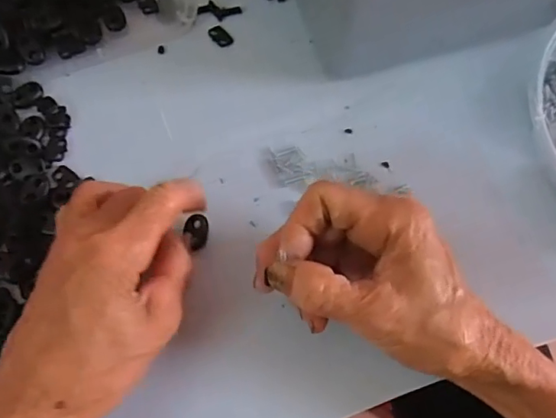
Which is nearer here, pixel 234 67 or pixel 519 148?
pixel 519 148

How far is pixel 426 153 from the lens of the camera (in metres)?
0.334

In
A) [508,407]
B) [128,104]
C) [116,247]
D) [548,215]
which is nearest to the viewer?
[116,247]

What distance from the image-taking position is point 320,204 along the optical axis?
0.819ft

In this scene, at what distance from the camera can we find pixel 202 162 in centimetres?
33.1

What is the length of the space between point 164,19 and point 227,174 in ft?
0.422

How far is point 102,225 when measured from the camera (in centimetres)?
23.2

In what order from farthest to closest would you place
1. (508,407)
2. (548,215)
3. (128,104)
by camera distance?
1. (128,104)
2. (548,215)
3. (508,407)

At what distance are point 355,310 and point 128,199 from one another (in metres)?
0.121

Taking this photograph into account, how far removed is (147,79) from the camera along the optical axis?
35.1 centimetres

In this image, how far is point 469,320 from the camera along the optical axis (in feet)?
0.780

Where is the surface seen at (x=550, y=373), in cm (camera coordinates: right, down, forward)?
(12.8, 7.7, 24.2)

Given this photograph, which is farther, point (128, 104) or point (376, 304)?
point (128, 104)

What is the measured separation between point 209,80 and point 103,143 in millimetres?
83

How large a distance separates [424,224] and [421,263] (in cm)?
1.9

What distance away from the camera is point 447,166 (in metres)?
0.331

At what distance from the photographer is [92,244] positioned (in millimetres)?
225

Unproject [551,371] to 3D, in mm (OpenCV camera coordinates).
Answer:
(129, 77, 243)

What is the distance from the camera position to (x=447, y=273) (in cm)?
24.4

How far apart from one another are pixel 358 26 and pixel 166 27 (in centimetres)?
13.7

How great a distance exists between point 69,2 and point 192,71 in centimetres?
9.7

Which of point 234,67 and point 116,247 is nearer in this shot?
point 116,247

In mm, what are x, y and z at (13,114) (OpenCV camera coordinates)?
(-173, -62, 332)
